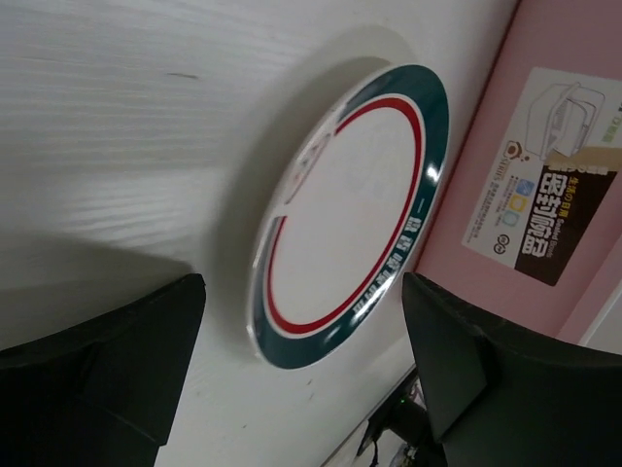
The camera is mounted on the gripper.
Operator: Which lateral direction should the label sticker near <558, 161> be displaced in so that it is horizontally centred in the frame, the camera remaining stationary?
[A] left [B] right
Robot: [A]
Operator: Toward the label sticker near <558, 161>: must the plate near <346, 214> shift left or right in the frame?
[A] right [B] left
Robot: [A]
